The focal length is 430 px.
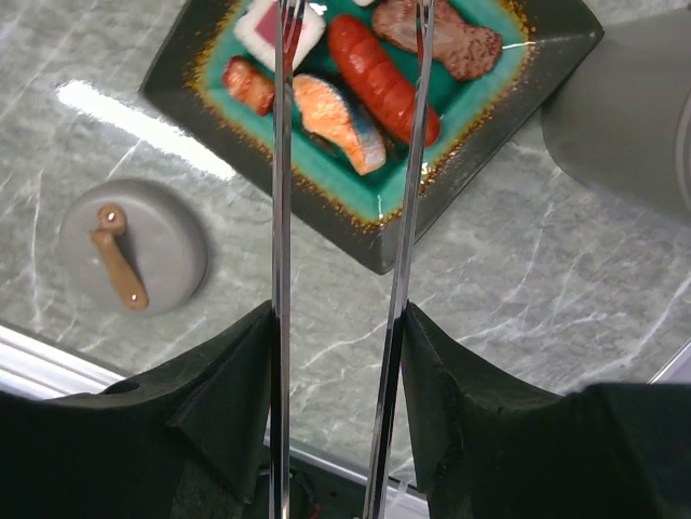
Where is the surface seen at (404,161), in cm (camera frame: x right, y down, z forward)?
(3.5, -6.6, 29.2)

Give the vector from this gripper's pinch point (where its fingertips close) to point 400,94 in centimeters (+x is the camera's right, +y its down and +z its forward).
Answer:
(3.3, -11.5, 10.3)

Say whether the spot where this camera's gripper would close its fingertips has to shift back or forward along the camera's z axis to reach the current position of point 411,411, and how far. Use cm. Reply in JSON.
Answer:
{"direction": "back", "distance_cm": 3.5}

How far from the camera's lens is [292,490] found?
384 mm

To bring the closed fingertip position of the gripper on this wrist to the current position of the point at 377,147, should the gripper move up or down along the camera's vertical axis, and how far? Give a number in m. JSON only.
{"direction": "up", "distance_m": 0.088}

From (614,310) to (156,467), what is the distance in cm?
37.2

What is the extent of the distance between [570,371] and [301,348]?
23.4 cm

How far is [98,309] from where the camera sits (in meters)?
0.358

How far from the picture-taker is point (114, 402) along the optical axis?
2.41 inches

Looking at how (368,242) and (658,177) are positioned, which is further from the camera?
(368,242)

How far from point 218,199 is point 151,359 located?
16.5 centimetres

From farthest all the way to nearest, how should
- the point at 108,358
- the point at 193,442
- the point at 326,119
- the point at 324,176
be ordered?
the point at 108,358, the point at 324,176, the point at 326,119, the point at 193,442

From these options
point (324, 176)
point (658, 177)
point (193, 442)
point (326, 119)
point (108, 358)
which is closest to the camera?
point (193, 442)

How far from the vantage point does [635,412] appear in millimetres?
32

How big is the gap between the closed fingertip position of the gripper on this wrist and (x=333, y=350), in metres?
0.225

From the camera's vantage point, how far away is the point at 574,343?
355 mm

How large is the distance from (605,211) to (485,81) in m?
0.136

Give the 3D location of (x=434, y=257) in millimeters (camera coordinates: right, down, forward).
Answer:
(63, 0, 331)

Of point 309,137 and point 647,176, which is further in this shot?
point 309,137

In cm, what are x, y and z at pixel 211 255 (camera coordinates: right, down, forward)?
(-11.3, -0.1, 33.6)

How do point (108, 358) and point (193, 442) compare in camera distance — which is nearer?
point (193, 442)

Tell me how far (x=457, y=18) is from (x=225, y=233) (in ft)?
0.714

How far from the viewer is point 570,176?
0.994 feet

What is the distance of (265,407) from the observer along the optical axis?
0.123m

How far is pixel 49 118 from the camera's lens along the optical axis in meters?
0.301

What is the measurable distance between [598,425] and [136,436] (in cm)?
5.1

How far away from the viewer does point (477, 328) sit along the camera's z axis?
0.353 m
